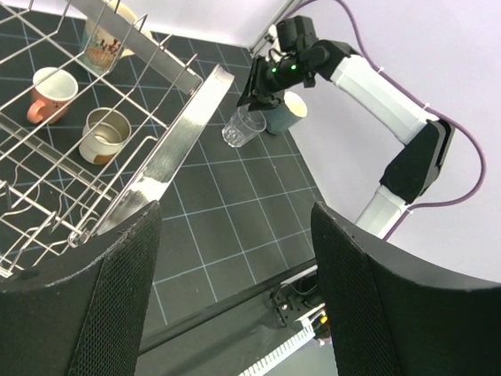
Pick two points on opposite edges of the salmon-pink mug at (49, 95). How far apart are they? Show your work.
Physical span ≈ 6.1 cm
Edge pixels: (31, 93), (70, 99)
Span in the image = √((70 − 31)² + (99 − 93)²) = 39 px
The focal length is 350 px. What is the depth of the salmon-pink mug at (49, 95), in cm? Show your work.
Depth = focal length × physical span ÷ span in the image = 350 × 6.1 ÷ 39 = 54.7 cm
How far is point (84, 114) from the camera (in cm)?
69.0
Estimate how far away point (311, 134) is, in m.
1.101
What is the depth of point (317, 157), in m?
1.057
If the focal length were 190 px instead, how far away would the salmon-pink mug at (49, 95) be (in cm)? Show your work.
Depth = focal length × physical span ÷ span in the image = 190 × 6.1 ÷ 39 = 29.7 cm
